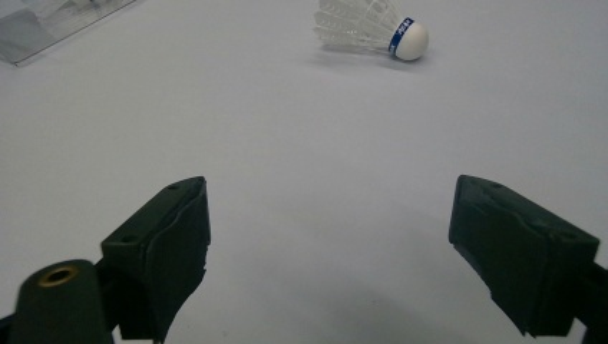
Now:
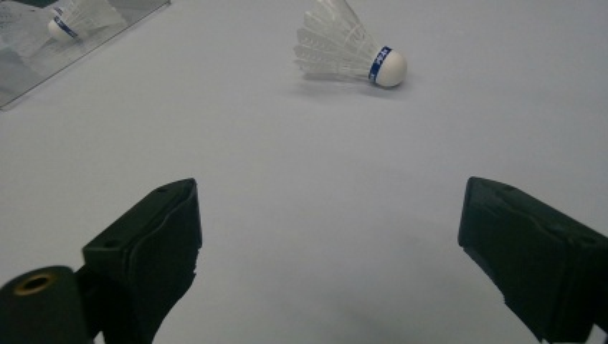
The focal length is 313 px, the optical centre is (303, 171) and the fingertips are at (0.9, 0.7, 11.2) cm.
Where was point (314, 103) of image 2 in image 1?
[331, 73]
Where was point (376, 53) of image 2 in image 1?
[398, 24]
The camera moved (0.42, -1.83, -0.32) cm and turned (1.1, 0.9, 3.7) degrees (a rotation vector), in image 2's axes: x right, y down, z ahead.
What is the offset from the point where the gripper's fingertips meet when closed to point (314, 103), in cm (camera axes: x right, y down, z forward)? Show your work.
In image 1: (331, 73)
Lens distortion: small
With the camera's turn undone = (331, 73) rotated by (-1.1, -0.9, -3.7) degrees = (320, 78)
Shift in y = 78 - 103 = -25 px
Pixels from centre = 78 - 171 = -93 px
Depth = (focal length × move down - pixels from centre × move ahead) / shift = (313 × (-1.83) - (-93) × (-0.32)) / (-25) = (-572.79 - 29.76) / (-25) = -602.55 / (-25) = 24.1 cm
Right of the camera = (x - centre x) × depth / focal length = (314 - 303) × 24.1 / 313 = 0.8 cm
Down from the camera = (y - centre y) × depth / focal length = (103 - 171) × 24.1 / 313 = -5.2 cm
Offset = (right, down, depth) - fingertips = (0.8, -5.2, 24.1) - (0.9, 0.7, 11.2) = (-0.1, -5.9, 12.9) cm
If I closed now, would that point be between the fingertips? no
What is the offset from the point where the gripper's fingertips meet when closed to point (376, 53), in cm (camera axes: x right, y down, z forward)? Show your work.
In image 1: (398, 24)
Lens distortion: small
With the camera's turn undone = (398, 24) rotated by (-1.1, -0.9, -3.7) degrees = (382, 26)
Shift in y = 26 - 53 = -27 px
Pixels from centre = 26 - 171 = -145 px
Depth = (focal length × move down - pixels from centre × move ahead) / shift = (313 × (-1.83) - (-145) × (-0.32)) / (-27) = (-572.79 - 46.4) / (-27) = -619.19 / (-27) = 22.9 cm
Right of the camera = (x - centre x) × depth / focal length = (376 - 303) × 22.9 / 313 = 5.3 cm
Down from the camera = (y - centre y) × depth / focal length = (53 - 171) × 22.9 / 313 = -8.6 cm
Offset = (right, down, depth) - fingertips = (5.3, -8.6, 22.9) - (0.9, 0.7, 11.2) = (4.4, -9.3, 11.7) cm
If I closed now, would that point be between the fingertips? no
